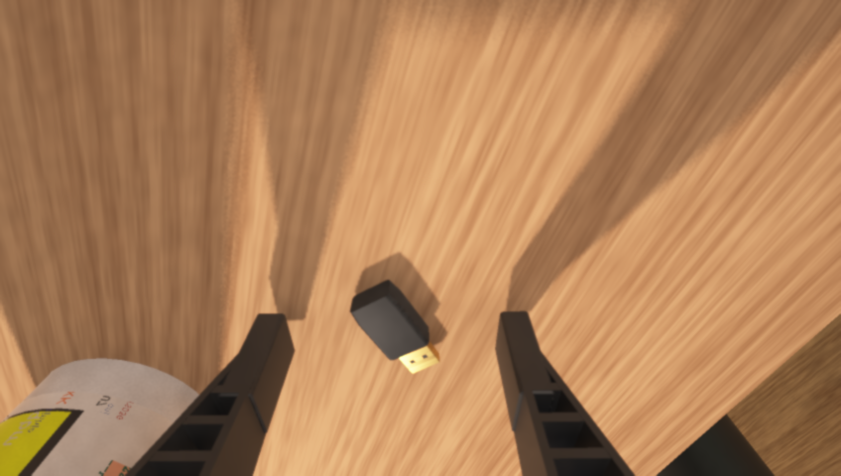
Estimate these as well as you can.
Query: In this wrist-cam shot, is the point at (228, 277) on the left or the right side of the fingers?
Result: left
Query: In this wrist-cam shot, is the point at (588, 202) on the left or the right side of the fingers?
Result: right
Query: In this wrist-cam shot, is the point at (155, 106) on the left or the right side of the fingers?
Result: left
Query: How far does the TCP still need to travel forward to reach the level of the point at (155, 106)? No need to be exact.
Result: roughly 1 cm
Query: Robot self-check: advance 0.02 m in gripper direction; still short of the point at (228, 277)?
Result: no
